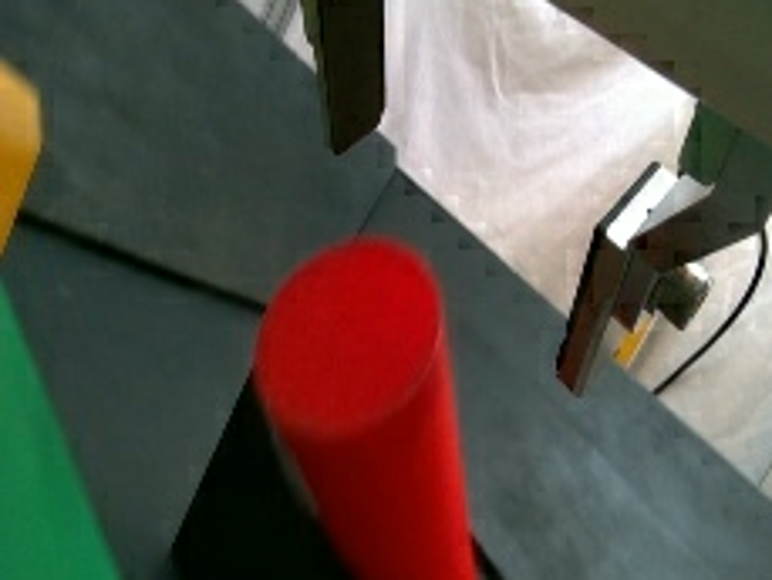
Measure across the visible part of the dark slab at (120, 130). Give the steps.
Real span: about 22.4 cm
Edge pixels: (43, 216), (236, 4)
Span in pixels = sqrt((236 - 43)^2 + (216 - 4)^2) = 287 px
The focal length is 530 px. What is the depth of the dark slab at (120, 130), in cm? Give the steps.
Depth = focal length * real span / span in pixels = 530 * 22.4 / 287 = 41.4 cm
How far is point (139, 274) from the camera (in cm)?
37.2
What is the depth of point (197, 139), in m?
0.419
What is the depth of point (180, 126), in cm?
40.7
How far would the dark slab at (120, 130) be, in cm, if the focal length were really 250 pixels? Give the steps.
Depth = focal length * real span / span in pixels = 250 * 22.4 / 287 = 19.5 cm
